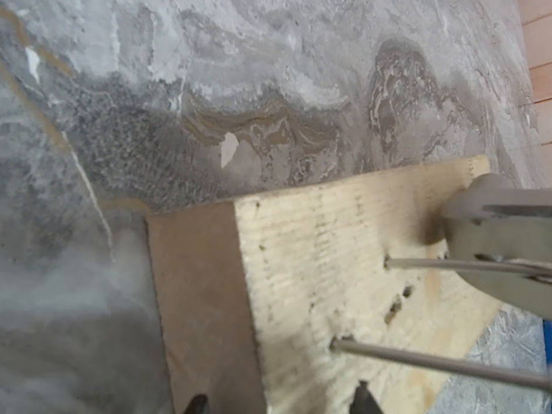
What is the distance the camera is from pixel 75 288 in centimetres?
9.8

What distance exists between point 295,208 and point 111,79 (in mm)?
61

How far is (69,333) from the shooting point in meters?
0.096

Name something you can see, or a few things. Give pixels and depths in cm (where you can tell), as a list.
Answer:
- wooden block [314,248]: 10.3 cm
- spare nail [443,362]

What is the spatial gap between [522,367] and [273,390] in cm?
36.9

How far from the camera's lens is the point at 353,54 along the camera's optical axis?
0.204 m

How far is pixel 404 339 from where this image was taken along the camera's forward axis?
132 millimetres

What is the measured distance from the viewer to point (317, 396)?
0.323 ft

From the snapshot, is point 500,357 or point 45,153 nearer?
point 45,153

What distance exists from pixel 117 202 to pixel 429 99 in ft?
0.769

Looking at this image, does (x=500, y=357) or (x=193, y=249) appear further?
(x=500, y=357)

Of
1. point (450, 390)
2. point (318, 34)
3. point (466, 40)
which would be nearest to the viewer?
point (318, 34)

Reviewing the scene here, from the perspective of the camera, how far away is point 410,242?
0.143 meters

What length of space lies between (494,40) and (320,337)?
0.460 metres

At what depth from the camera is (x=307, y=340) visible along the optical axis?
9.8 cm

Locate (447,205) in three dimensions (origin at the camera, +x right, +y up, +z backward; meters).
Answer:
(0.068, 0.001, -0.157)

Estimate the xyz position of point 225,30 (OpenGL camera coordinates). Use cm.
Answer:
(-1.8, 6.0, -14.0)

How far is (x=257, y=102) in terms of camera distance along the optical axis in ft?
0.487
